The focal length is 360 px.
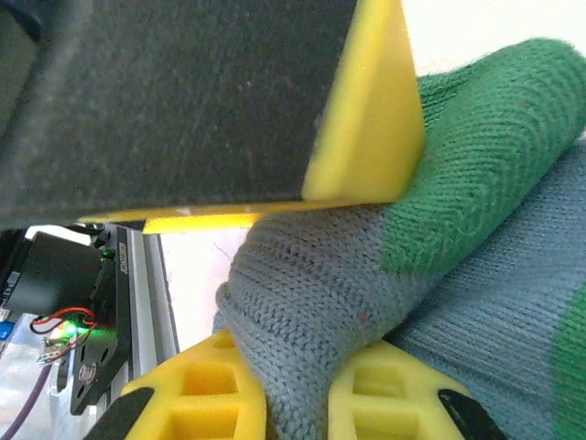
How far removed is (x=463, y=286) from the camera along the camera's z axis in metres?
0.078

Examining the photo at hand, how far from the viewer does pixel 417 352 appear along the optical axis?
0.078 metres

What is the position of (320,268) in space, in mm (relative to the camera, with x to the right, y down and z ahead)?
(5, 9, 64)

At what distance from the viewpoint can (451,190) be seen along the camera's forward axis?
6.3 cm

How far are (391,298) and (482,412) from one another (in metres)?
0.022

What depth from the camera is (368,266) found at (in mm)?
65

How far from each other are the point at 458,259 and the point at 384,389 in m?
0.030

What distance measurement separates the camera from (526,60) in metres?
0.063

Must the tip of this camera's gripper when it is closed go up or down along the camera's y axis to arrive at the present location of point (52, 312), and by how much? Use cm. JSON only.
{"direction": "down", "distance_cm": 3.5}

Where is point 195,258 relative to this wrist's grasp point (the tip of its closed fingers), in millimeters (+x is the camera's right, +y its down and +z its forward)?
(-50, -15, 87)

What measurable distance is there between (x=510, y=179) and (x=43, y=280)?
0.295m

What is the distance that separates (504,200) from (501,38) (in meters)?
0.062

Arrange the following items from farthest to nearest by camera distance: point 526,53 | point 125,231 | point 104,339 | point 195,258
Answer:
point 125,231 → point 104,339 → point 195,258 → point 526,53

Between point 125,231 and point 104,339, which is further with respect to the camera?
point 125,231

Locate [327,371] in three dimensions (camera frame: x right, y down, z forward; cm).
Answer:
(0.6, 2.6, 6.2)

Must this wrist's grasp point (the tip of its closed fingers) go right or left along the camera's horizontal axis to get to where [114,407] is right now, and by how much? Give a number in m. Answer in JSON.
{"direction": "left", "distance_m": 0.030}

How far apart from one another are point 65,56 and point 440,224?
0.190ft

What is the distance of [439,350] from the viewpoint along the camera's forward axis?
0.074 metres

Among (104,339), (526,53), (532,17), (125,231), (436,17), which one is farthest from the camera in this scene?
(125,231)

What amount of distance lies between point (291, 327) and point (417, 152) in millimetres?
40

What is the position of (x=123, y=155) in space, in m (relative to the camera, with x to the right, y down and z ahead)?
(-0.016, -0.006, 0.035)

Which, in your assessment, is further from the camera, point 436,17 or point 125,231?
point 125,231

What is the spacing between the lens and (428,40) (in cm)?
11.8

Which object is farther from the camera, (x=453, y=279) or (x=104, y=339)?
(x=104, y=339)

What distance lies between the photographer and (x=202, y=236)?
183mm

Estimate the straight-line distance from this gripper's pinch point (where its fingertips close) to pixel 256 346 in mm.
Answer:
34

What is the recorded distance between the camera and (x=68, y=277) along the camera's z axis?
0.266 metres
